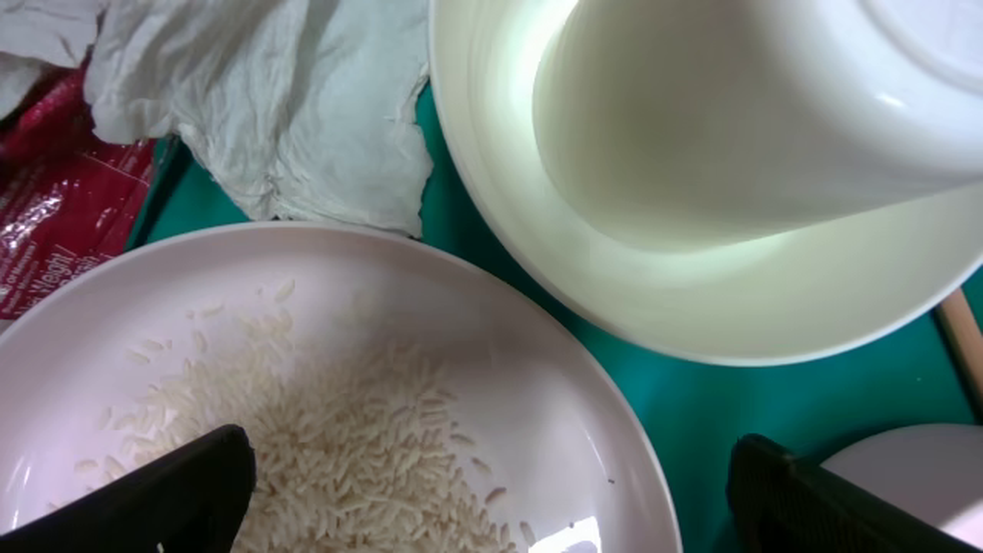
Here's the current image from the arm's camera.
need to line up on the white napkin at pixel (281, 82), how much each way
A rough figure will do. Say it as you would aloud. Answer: five centimetres left, then six centimetres up
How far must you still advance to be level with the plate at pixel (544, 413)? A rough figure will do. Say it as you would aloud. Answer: four centimetres
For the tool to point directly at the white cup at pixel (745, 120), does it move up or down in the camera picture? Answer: up
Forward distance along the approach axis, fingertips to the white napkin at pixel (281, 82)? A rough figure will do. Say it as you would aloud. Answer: five centimetres
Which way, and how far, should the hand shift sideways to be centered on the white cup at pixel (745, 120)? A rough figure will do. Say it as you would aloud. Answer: four centimetres right
